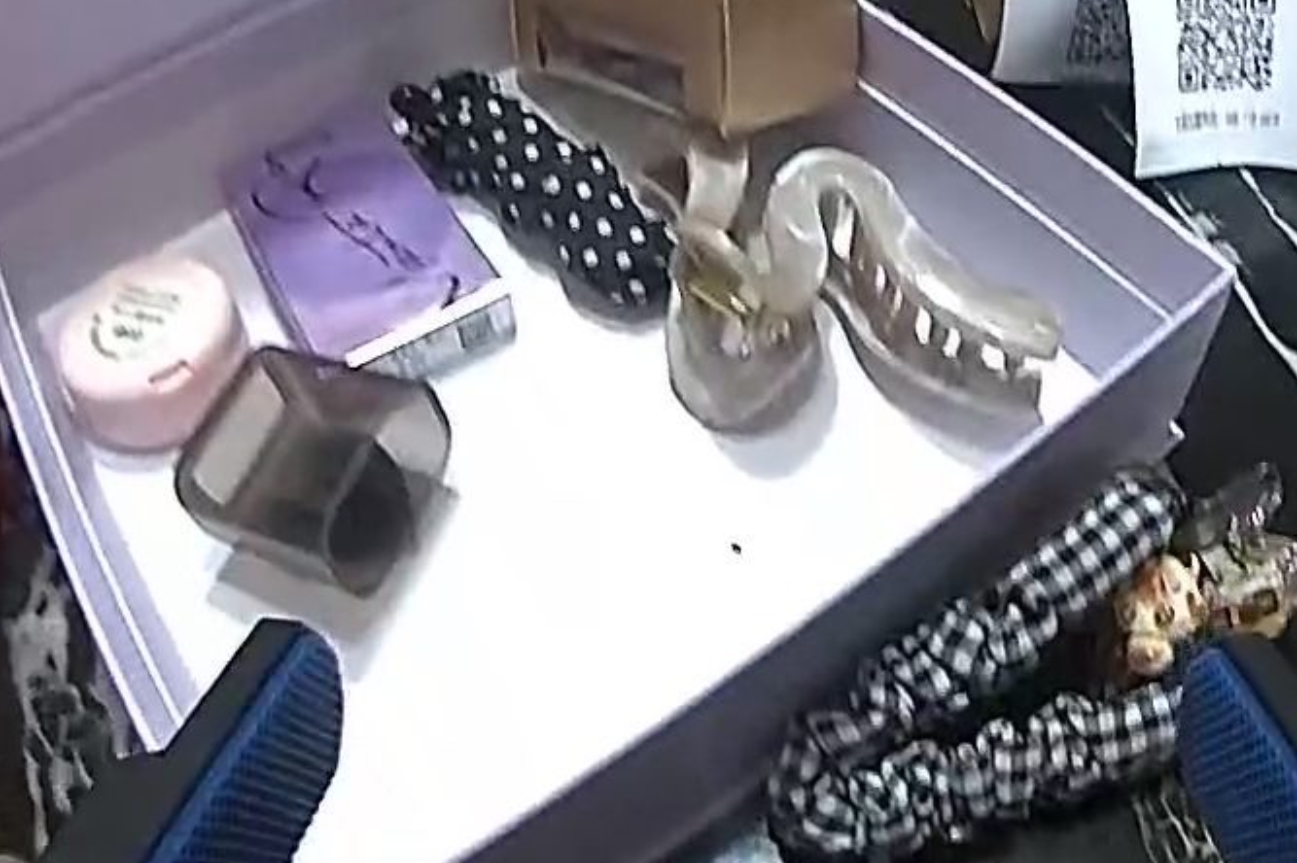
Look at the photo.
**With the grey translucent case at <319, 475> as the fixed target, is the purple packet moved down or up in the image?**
down

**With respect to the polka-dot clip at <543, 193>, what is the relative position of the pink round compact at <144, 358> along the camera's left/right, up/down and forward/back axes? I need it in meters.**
0.091 metres left, then 0.041 metres down, then 0.043 metres back

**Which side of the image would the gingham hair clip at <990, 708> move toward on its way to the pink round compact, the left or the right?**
left

